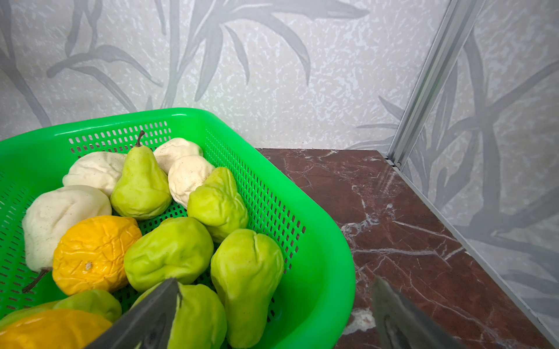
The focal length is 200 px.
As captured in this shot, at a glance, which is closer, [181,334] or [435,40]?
[181,334]

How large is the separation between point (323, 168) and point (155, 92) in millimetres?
381

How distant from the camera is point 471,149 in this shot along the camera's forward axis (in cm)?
33.2

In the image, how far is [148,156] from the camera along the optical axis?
0.258m

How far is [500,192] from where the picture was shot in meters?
0.292

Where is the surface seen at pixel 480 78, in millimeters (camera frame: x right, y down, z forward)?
(340, -148, 321)

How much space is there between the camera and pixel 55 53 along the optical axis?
367mm

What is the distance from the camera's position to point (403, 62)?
396mm

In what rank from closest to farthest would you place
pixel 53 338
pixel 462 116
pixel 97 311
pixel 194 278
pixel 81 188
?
pixel 53 338
pixel 97 311
pixel 194 278
pixel 81 188
pixel 462 116

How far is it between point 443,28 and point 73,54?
2.251 ft

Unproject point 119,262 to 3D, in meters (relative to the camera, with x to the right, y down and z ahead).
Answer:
(-0.136, 0.072, 0.174)

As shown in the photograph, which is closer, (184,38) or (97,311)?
(97,311)

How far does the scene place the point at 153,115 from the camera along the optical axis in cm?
34.0

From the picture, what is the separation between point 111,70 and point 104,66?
0.043 feet

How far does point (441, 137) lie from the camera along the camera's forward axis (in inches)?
15.28

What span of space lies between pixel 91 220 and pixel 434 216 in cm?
45.5

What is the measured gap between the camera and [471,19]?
0.330 m

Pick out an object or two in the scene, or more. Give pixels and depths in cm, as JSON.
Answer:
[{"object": "pear", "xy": [245, 272], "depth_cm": 14.8}, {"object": "green basket", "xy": [326, 241], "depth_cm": 14.2}]
